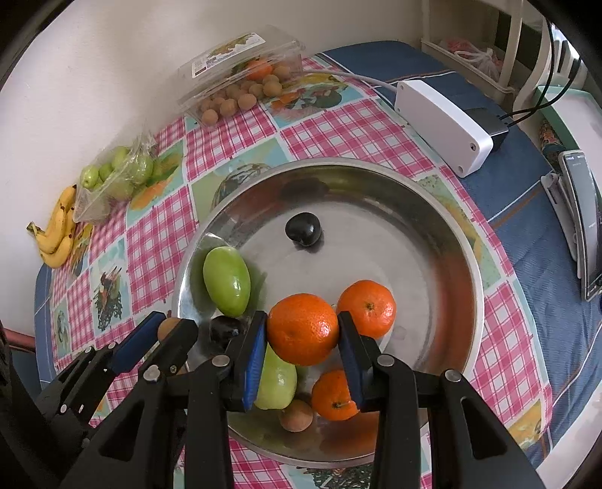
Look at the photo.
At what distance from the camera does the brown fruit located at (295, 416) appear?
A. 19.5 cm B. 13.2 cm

B.

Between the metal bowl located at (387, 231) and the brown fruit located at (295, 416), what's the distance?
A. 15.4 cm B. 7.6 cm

A.

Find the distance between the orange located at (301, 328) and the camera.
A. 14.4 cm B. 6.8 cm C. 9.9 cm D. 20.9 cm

C.

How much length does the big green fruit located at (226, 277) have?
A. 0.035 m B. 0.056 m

B.

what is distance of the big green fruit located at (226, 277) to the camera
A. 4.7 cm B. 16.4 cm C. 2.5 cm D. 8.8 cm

B.

